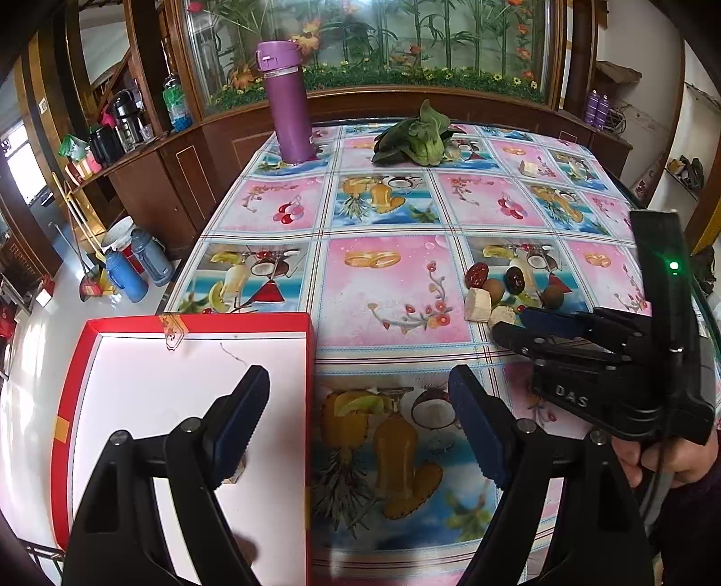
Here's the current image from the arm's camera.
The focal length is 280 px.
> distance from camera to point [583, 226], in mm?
289 mm
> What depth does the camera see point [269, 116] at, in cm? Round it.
100 cm
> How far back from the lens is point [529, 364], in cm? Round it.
19 cm
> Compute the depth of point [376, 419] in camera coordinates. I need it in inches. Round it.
7 in
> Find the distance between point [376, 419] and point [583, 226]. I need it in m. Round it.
0.38 m
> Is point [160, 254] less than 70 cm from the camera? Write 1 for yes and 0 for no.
0
